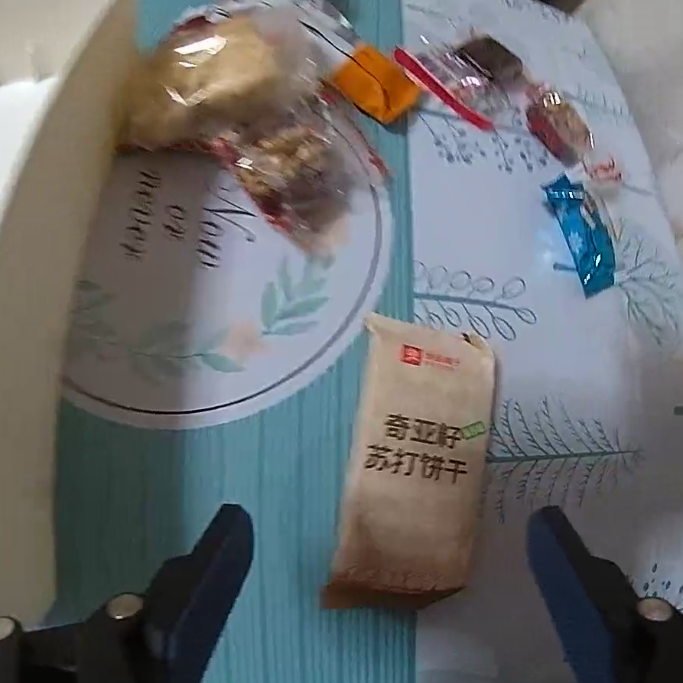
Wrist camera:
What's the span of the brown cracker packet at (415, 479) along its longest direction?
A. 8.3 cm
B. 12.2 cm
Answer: B. 12.2 cm
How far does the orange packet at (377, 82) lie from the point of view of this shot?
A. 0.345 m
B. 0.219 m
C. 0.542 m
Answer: B. 0.219 m
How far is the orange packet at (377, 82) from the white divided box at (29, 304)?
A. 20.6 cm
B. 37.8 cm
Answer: A. 20.6 cm
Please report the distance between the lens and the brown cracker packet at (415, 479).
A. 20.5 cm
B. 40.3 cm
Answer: A. 20.5 cm
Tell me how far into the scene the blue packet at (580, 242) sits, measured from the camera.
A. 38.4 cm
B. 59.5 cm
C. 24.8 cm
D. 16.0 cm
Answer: C. 24.8 cm
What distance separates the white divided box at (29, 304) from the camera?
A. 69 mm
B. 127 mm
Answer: B. 127 mm
